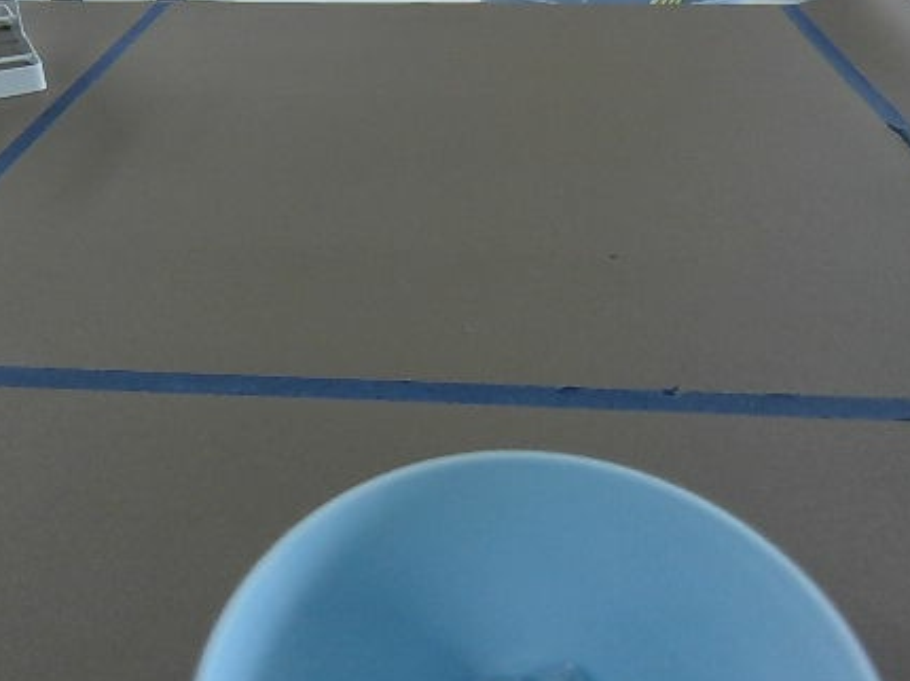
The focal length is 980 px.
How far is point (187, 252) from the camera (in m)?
0.365
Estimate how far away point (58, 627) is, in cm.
22.2
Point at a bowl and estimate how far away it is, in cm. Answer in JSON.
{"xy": [458, 572], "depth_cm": 14.5}
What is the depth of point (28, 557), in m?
0.240
